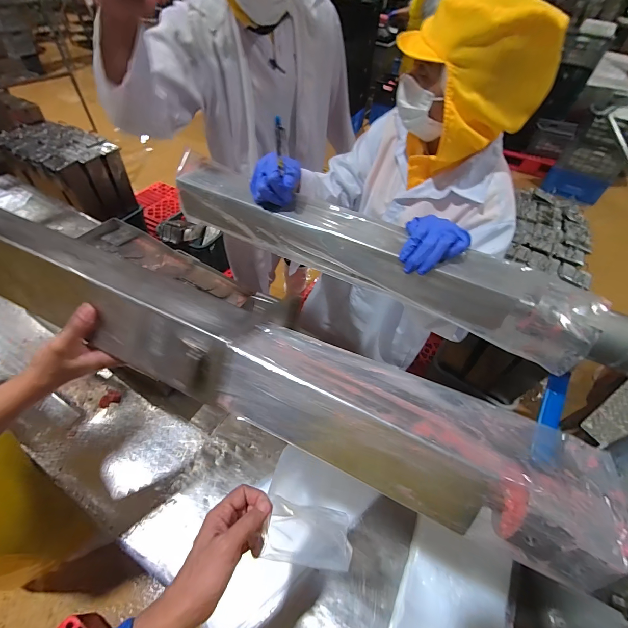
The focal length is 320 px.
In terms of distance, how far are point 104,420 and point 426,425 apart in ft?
2.766

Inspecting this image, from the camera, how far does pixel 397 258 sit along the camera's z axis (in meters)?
0.476

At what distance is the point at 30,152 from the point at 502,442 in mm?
2166

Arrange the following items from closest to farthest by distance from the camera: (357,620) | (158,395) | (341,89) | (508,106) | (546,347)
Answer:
1. (546,347)
2. (508,106)
3. (357,620)
4. (158,395)
5. (341,89)

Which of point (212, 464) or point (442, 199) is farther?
point (212, 464)

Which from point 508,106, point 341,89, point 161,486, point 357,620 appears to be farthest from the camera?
point 341,89

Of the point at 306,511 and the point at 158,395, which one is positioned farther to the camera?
the point at 158,395

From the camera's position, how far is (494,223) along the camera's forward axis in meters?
0.620

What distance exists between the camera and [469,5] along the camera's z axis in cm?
45.9

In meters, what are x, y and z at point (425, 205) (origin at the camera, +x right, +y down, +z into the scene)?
(0.240, -0.233, 0.687)

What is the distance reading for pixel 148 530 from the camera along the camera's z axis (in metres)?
0.697

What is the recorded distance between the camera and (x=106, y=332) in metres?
0.411

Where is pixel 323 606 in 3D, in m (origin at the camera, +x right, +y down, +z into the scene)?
(0.019, 0.566, 0.619)

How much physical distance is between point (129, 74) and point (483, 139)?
0.611m

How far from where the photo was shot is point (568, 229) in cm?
142.5

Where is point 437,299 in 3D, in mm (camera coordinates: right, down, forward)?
(193, -23, 501)

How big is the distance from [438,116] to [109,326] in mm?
610

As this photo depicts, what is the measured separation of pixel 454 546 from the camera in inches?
25.94

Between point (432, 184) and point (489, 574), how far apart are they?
0.788m

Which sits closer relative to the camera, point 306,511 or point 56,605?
point 306,511

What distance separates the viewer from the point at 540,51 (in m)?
0.467

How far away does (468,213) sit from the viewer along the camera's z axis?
630 millimetres

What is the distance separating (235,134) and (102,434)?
0.853 meters
